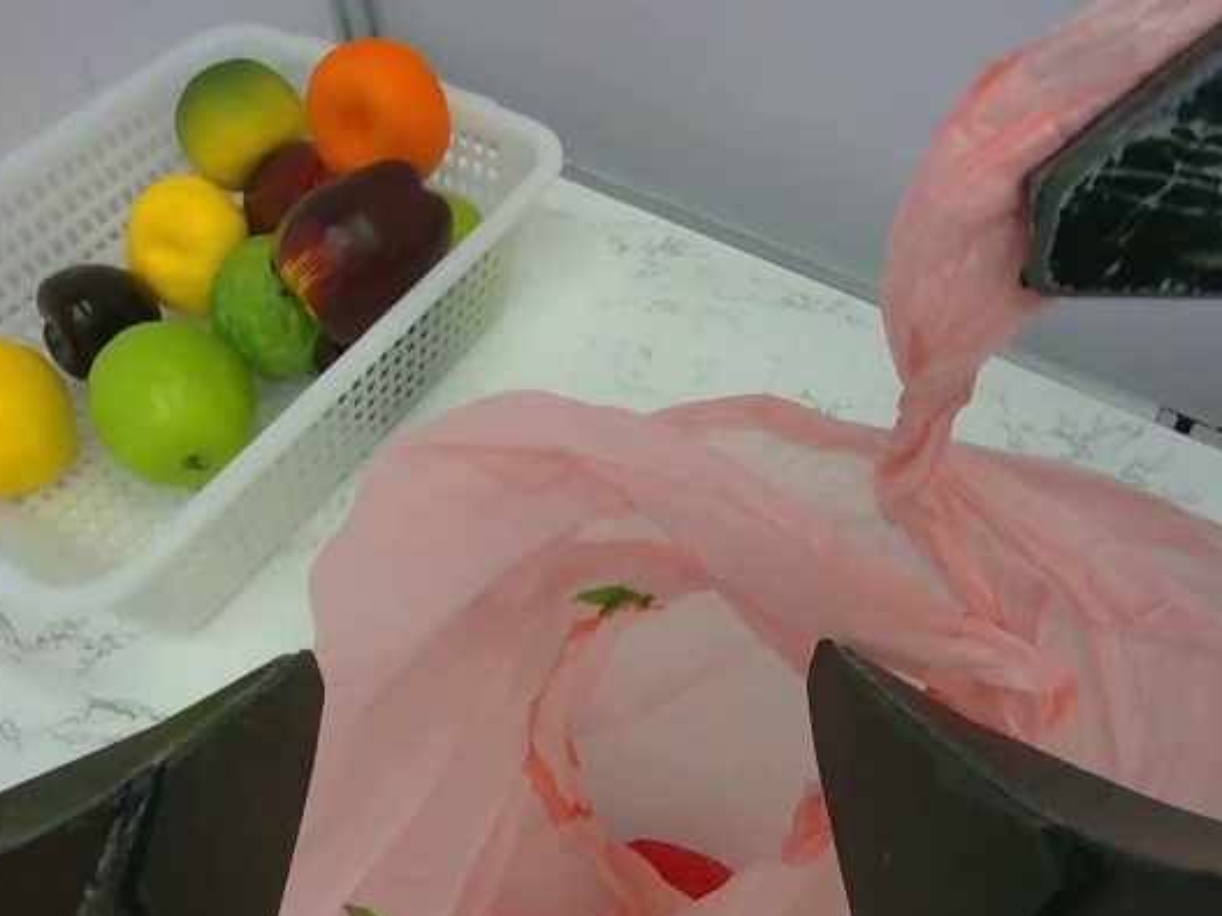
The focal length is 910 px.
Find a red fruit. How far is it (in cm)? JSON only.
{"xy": [369, 230], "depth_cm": 40.8}
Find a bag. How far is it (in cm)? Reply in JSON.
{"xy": [515, 636], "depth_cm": 21.3}
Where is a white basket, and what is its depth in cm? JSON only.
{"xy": [98, 543], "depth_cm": 47.1}
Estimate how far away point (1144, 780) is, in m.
0.15
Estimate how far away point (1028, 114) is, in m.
0.09
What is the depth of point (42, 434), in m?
0.46
